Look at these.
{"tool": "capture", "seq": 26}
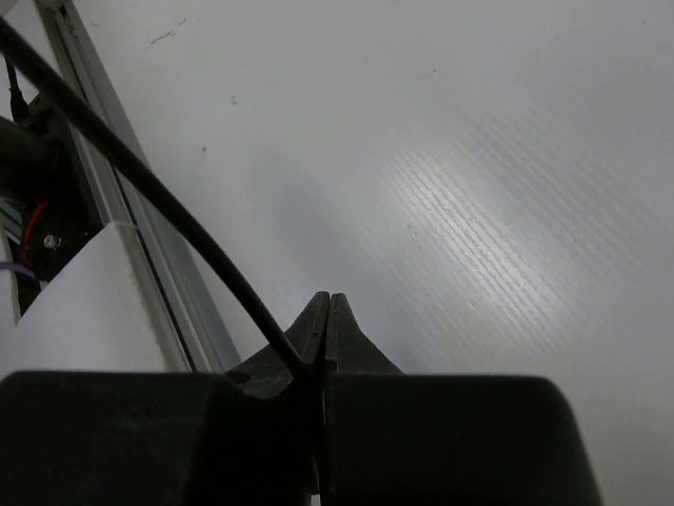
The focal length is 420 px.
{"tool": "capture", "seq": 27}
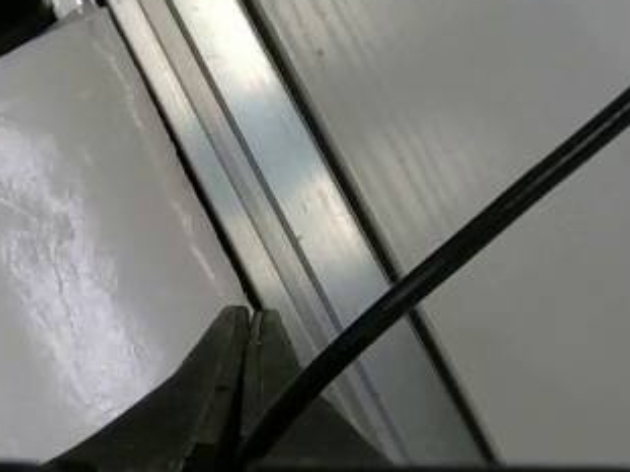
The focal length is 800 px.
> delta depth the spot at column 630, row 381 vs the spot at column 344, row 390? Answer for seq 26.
~12.0 centimetres.
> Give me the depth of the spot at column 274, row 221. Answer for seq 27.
~24.0 centimetres.
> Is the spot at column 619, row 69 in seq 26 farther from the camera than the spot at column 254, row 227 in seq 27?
Nope.
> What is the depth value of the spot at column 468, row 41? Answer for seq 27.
~23.8 centimetres.
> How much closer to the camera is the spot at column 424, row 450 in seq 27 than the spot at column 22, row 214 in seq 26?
11.9 centimetres.
